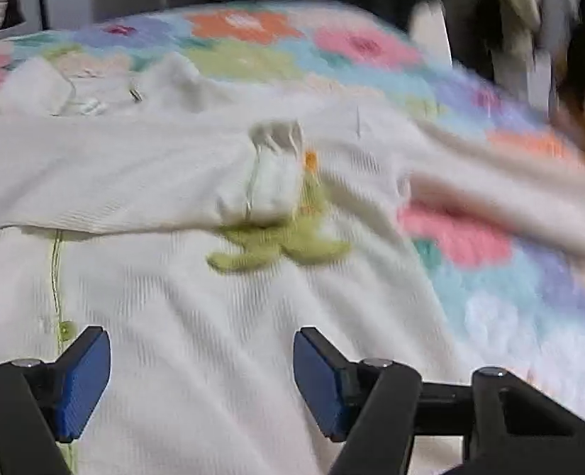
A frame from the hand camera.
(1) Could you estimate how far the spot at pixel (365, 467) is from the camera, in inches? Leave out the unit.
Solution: 2.8
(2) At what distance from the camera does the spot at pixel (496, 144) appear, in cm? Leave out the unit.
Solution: 51.2
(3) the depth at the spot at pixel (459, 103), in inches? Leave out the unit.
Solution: 23.1
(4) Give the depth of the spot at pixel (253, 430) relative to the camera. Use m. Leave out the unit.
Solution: 0.254
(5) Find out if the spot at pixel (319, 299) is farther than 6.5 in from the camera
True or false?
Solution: True
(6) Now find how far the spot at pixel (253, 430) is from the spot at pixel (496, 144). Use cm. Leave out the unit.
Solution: 39.3
